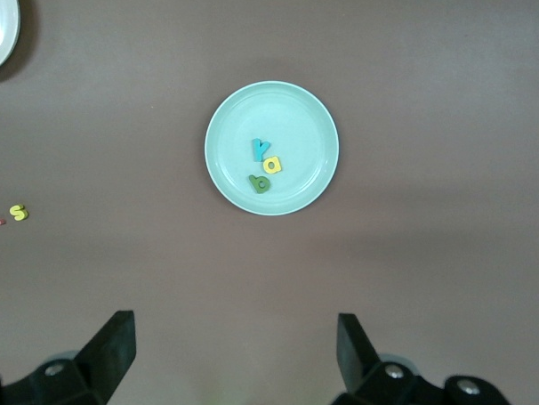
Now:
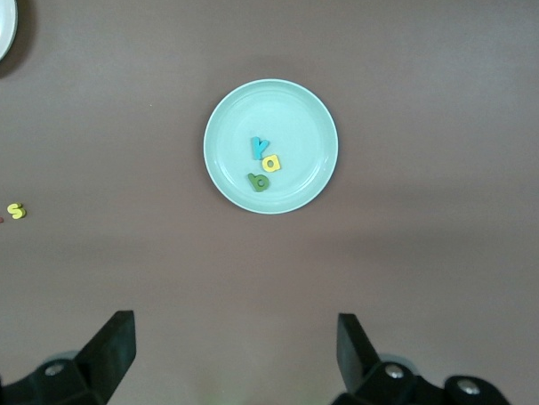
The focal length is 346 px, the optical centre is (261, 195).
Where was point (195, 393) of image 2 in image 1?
[196, 395]
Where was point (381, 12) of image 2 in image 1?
[381, 14]
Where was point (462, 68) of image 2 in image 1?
[463, 70]
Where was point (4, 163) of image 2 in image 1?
[7, 165]
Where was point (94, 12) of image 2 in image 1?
[96, 14]
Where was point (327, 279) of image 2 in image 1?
[328, 280]
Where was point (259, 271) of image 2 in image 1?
[260, 272]
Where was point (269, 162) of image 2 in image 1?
[270, 164]
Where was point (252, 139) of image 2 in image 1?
[253, 141]
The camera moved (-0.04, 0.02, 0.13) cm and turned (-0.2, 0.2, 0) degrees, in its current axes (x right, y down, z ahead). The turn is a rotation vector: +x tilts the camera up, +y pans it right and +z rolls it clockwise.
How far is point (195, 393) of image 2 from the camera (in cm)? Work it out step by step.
In image 1: (196, 395)
Lens distortion: small
Without the rotation = (196, 395) rotated by (0.2, -0.2, 0) degrees = (195, 394)
Parallax in y = 394 - 393 = 1 px, too small to triangulate
Depth ≈ 64.4 cm
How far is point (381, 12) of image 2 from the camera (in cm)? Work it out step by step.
In image 1: (381, 14)
Lens distortion: small
Without the rotation = (381, 14) rotated by (0.2, -0.2, 0) degrees = (380, 13)
Parallax in x = 380 - 381 = -1 px, too small to triangulate
Depth ≈ 48.6 cm
